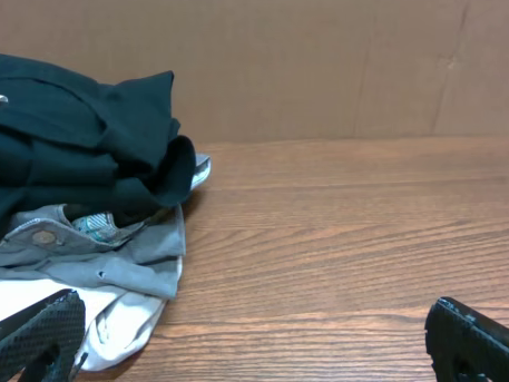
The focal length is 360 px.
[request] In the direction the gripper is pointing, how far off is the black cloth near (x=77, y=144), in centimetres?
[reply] 17.0 cm along the approach axis.
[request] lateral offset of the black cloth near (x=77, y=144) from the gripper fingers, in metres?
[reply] Looks like 0.128 m to the left.
